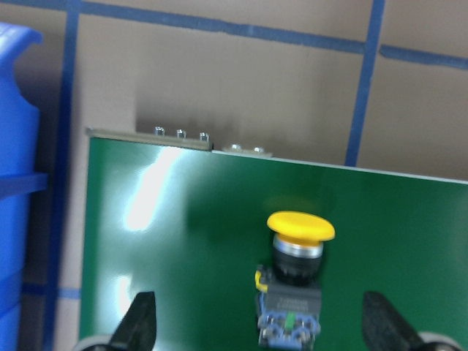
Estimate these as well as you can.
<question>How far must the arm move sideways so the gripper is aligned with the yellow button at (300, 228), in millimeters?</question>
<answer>Probably 27 millimeters to the right.</answer>
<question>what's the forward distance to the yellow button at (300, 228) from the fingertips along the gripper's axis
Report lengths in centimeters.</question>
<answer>Looks like 5.3 centimeters.</answer>
